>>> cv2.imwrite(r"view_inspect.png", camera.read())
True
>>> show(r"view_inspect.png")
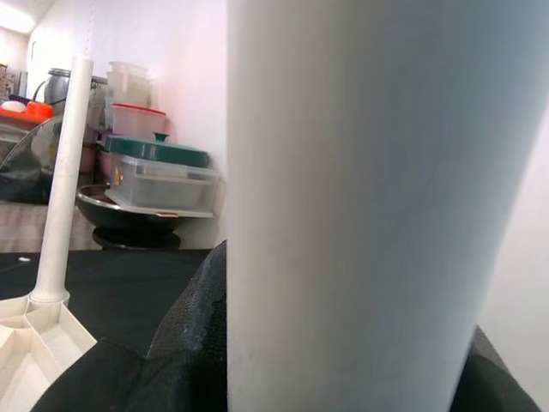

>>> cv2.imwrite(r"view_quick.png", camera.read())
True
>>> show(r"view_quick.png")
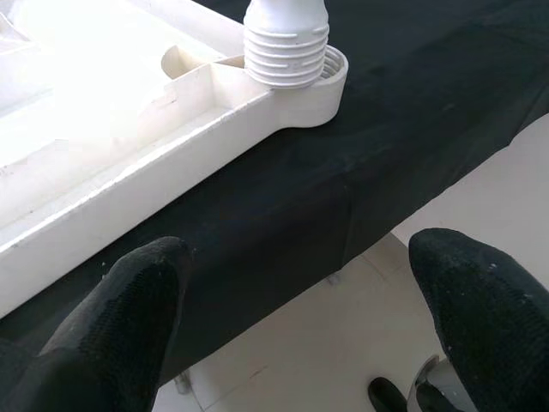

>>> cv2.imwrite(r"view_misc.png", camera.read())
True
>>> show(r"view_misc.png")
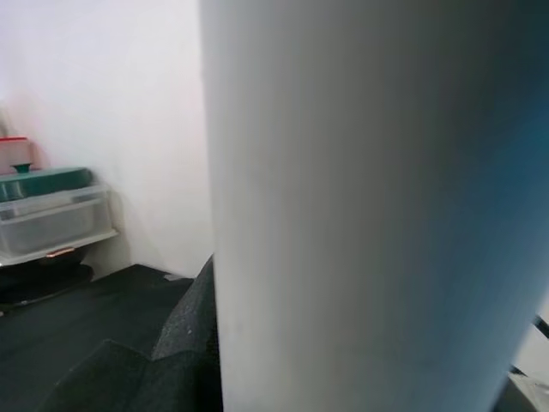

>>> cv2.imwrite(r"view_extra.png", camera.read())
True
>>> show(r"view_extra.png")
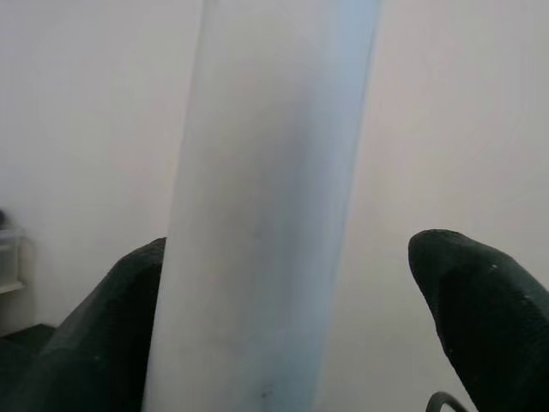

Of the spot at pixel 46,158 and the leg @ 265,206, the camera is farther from the spot at pixel 46,158.
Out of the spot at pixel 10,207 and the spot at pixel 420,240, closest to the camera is the spot at pixel 420,240.
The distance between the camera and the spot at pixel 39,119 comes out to 813 mm.
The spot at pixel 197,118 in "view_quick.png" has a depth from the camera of 248 mm.
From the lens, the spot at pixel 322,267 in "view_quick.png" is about 262 mm away.
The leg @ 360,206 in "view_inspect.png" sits 49 mm from the camera.
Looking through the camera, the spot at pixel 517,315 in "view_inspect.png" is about 536 mm away.
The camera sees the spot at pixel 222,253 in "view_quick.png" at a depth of 197 mm.
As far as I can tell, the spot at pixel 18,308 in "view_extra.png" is 850 mm from the camera.
